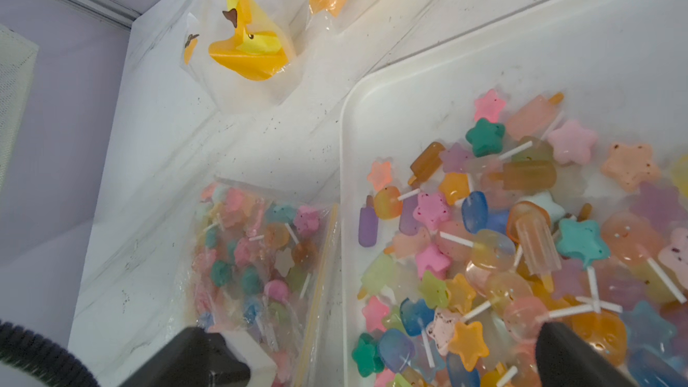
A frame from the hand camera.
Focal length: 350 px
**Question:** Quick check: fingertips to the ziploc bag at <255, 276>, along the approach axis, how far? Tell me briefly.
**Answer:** Around 164 millimetres forward.

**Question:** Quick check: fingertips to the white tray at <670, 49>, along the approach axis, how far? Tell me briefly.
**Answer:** Around 120 millimetres forward.

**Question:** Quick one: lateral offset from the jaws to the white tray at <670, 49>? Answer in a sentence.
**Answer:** I'd say 155 millimetres to the right.

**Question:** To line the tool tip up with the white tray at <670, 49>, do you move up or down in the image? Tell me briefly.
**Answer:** Needs to go up.

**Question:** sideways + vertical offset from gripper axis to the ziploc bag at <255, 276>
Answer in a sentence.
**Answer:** The gripper should go 100 millimetres to the left and 147 millimetres down.

